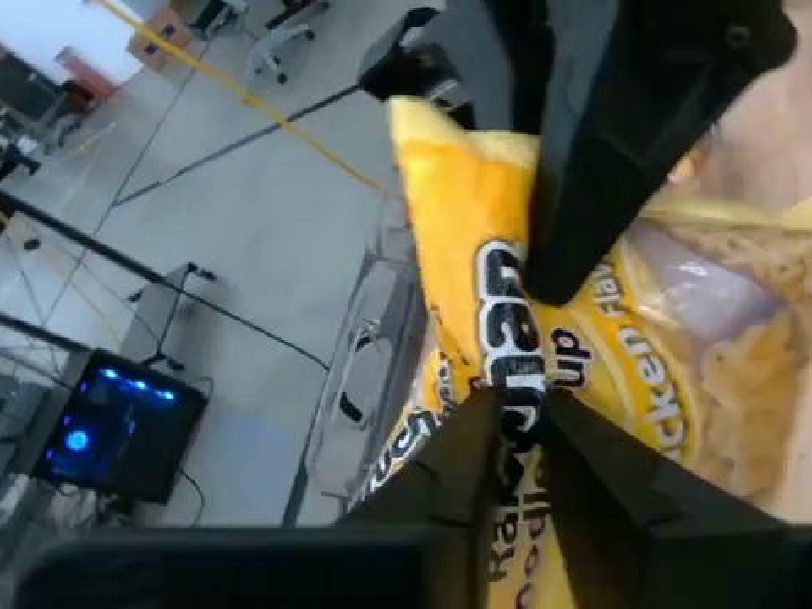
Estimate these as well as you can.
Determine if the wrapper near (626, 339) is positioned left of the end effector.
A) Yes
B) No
B)
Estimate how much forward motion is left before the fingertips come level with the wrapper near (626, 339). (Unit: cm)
1.5 cm
